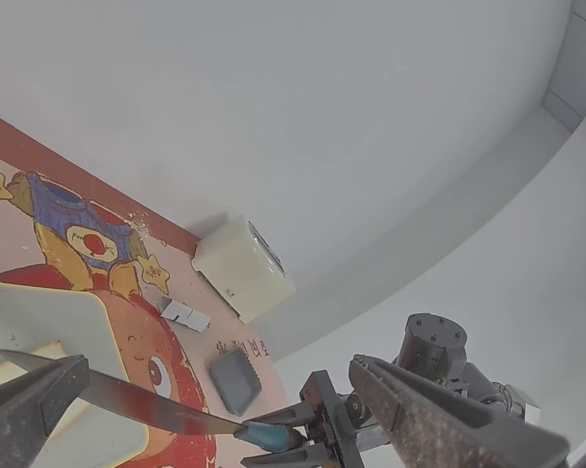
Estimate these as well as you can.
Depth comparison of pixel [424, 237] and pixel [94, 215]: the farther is pixel [424, 237].
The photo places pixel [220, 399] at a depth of 422 mm.
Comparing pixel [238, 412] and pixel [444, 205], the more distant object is pixel [444, 205].
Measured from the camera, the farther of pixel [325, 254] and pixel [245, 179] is pixel [325, 254].
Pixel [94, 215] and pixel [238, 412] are 411 mm apart.
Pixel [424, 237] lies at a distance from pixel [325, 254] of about 519 mm.
